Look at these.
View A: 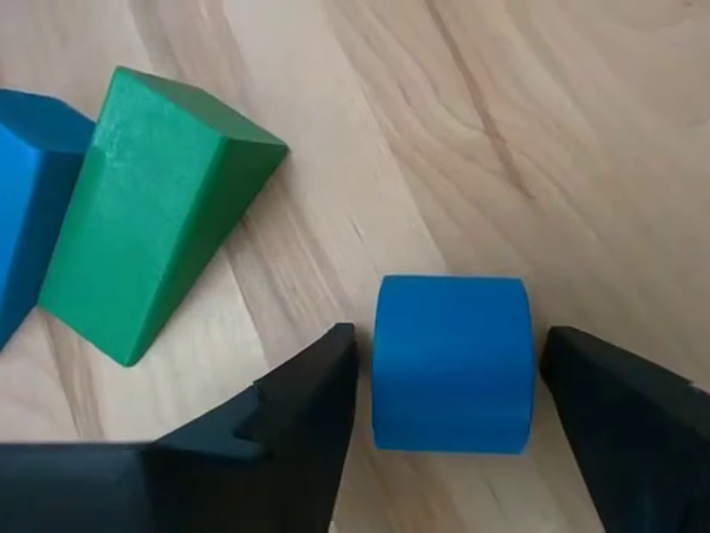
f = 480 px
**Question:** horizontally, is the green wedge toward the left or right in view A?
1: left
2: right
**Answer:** 1

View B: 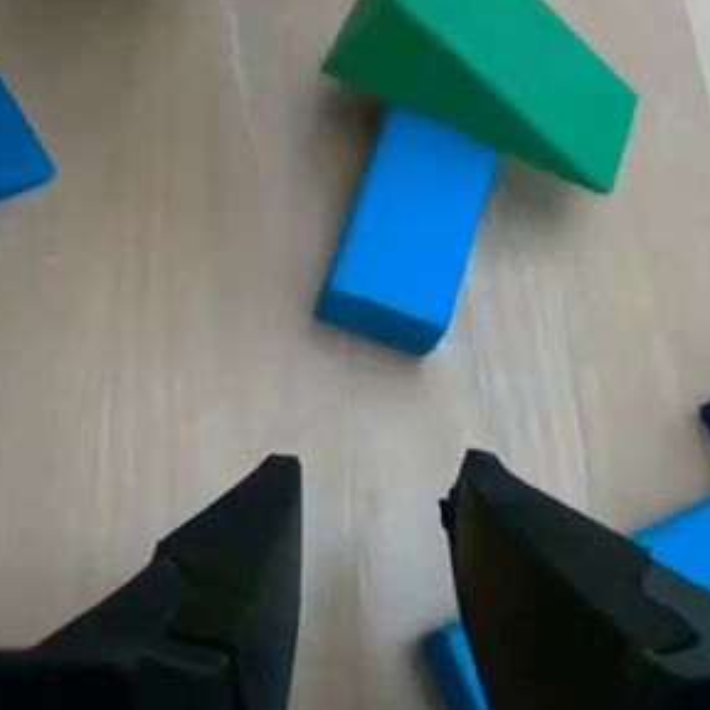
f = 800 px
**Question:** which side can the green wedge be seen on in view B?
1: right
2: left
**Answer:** 1

